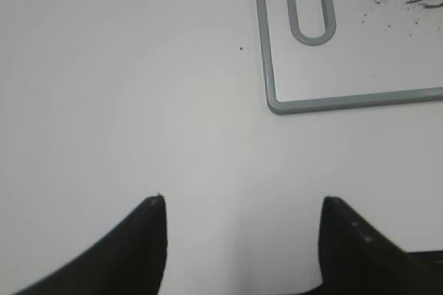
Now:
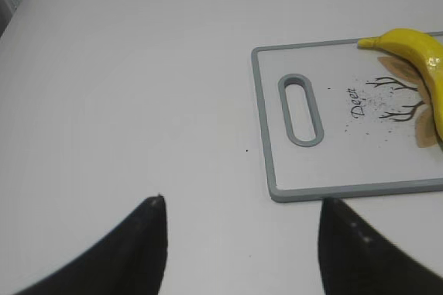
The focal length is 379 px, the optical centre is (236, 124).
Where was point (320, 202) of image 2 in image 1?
[325, 114]
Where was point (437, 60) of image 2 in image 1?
out of view
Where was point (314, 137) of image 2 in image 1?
[323, 32]
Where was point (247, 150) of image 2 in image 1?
[241, 48]
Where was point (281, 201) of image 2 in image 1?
[282, 113]
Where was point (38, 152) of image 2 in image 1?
out of view
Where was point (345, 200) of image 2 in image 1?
[354, 112]
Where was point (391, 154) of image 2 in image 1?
[414, 53]
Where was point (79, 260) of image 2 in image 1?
on the gripper
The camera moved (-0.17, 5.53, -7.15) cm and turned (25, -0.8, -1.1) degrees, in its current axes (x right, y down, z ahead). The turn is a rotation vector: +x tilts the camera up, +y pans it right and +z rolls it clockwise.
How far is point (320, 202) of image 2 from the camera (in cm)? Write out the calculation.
Match in image 1: (325, 114)
Lens distortion: small
Without the rotation = (325, 114) rotated by (-25, 0.8, 1.1) degrees = (338, 291)
Disparity in y = 291 - 202 = 89 px
Pixels from centre = 291 - 124 = 167 px
Depth = (focal length * move down - pixels from centre * move ahead) / disparity = (379 * 5.53 - 167 * (-7.15)) / 89 = (2095.87 - (-1194.05)) / 89 = 3289.92 / 89 = 37.0 cm
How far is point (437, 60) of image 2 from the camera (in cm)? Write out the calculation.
Match in image 1: out of view, so can't triangulate
Depth: about 43.0 cm
